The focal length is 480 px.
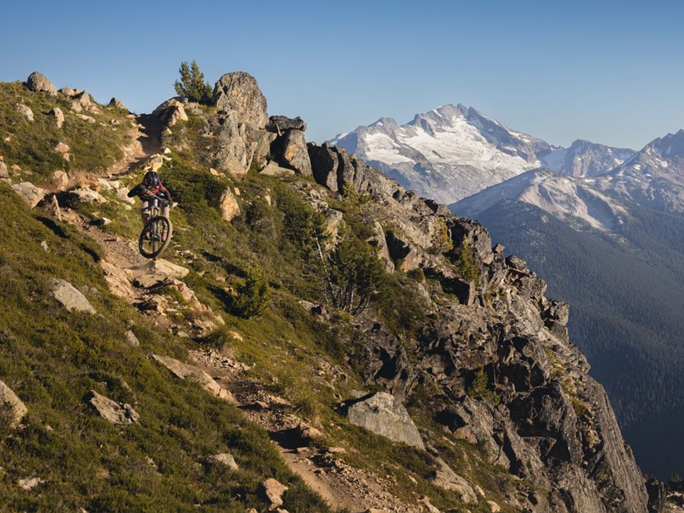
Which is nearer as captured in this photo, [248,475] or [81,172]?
[248,475]

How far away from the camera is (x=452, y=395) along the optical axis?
53415mm

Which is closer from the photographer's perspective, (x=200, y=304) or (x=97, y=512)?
(x=97, y=512)

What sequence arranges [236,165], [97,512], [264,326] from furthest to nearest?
[236,165] > [264,326] > [97,512]

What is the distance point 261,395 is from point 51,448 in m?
11.3

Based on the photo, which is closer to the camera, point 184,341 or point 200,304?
point 184,341

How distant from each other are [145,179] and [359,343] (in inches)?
1088

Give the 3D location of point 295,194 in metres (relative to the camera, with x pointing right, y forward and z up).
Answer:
(-7.58, 77.87, 9.98)

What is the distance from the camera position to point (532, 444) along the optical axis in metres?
59.9

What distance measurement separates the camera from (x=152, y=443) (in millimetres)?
15884

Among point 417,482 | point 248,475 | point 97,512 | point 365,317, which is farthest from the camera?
point 365,317

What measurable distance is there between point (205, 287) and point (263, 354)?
924 cm

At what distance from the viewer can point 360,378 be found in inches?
1777

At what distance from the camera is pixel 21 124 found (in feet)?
157

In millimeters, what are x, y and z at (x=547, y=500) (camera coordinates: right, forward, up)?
(20211, 47389, -23976)

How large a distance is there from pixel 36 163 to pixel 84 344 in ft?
103

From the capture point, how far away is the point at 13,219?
27187mm

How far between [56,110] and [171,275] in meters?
35.1

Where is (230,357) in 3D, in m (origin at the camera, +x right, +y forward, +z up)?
(-6.17, 26.65, -5.59)

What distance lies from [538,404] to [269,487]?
5659 cm

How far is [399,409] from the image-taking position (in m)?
30.4

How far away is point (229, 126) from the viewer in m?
78.4

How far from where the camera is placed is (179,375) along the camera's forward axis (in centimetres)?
2131
